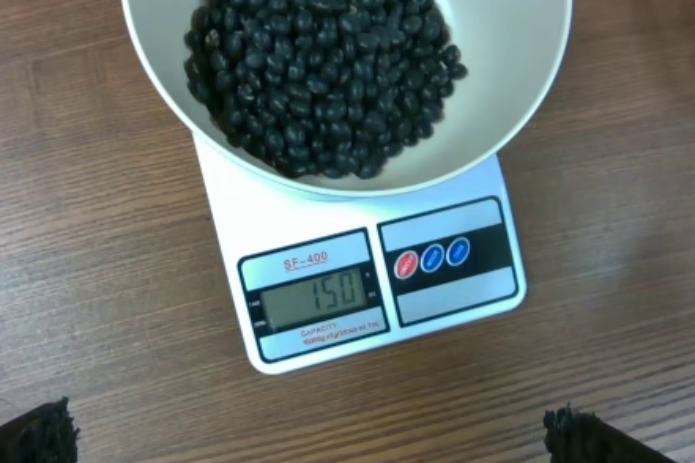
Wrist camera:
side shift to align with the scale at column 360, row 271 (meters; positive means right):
+0.02
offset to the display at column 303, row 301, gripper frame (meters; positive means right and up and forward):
-0.01, -0.06, +0.15
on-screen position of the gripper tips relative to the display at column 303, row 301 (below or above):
below
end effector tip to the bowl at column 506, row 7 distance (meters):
0.21
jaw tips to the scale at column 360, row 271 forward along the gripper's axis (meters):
0.16
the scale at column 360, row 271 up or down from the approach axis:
down
